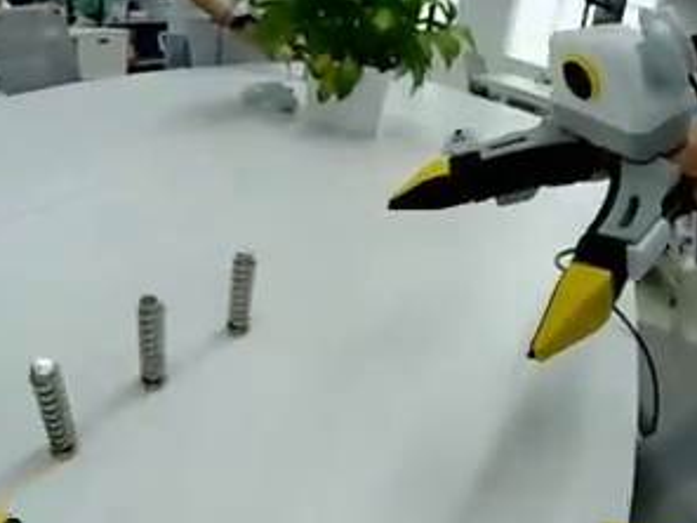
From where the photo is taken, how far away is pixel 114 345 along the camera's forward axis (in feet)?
0.954

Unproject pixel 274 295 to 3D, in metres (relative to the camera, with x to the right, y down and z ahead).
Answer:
(-0.057, 0.026, 0.377)

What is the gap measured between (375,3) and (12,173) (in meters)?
0.585

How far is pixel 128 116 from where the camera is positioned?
2.579 ft

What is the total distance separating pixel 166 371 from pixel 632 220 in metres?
0.270

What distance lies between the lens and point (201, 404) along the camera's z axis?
0.868 ft

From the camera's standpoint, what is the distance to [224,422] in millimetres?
256

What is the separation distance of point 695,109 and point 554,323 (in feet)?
0.538

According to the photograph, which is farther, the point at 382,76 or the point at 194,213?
the point at 382,76

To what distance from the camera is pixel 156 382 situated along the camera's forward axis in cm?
27.0

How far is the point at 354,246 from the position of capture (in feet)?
1.562

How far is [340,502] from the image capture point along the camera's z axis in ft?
0.740

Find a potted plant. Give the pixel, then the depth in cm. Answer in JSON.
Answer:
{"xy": [352, 22], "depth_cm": 73.2}

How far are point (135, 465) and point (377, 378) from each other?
0.161 m

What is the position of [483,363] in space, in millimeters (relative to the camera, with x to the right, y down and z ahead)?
(99, 73, 349)

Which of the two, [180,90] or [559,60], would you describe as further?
[180,90]

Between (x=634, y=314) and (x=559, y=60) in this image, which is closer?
(x=559, y=60)

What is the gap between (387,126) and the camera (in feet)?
3.276
